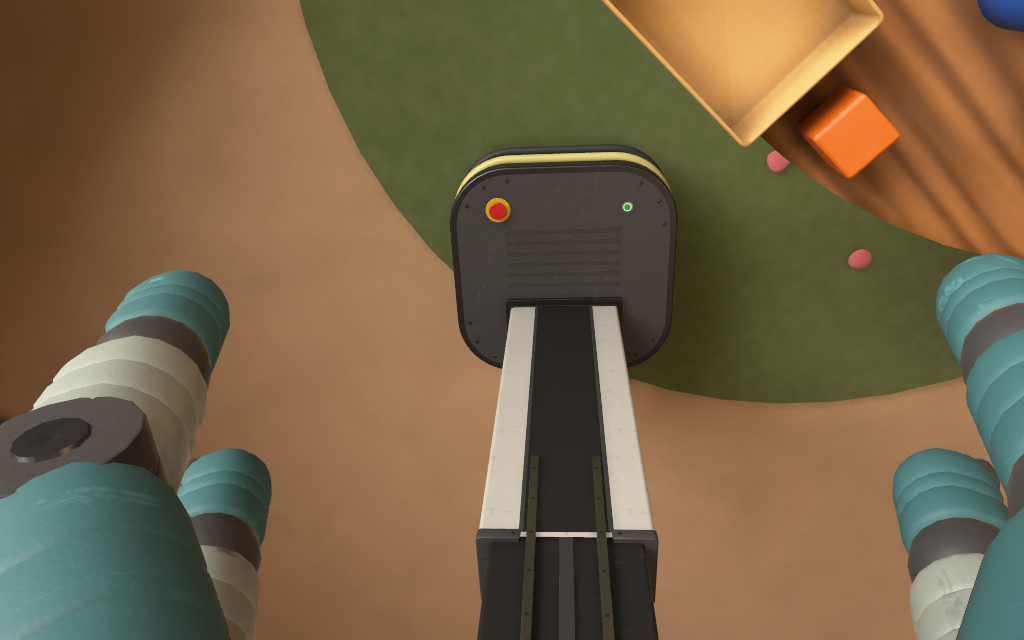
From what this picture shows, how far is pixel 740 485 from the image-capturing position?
6.299 feet

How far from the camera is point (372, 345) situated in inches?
70.70

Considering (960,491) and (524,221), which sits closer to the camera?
(960,491)

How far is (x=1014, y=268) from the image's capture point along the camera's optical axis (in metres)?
0.105

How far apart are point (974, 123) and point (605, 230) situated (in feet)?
2.276

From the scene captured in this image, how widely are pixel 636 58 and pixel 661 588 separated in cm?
149.0

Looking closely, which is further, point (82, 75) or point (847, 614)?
point (847, 614)

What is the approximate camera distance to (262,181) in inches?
63.92

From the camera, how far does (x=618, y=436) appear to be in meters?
1.012

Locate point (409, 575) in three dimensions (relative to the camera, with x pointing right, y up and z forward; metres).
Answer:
(-0.308, -0.768, 2.138)

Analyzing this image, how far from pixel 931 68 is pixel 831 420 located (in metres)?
1.281

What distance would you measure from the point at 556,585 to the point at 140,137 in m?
1.391

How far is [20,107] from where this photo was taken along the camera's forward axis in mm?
1581

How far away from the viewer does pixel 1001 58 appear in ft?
2.291

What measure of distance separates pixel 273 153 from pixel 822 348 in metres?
1.359

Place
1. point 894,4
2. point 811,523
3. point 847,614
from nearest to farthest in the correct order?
1. point 894,4
2. point 811,523
3. point 847,614

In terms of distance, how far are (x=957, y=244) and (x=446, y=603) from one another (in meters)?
1.823

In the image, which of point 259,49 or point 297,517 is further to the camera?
point 297,517

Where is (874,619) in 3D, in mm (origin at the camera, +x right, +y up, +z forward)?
(1073, -887, 2106)

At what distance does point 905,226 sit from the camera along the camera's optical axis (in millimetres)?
785

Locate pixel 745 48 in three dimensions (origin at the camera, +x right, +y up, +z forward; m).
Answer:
(0.231, 0.269, 0.704)

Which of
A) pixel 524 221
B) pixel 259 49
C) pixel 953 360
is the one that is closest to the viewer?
pixel 524 221

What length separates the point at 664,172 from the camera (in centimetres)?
154.6
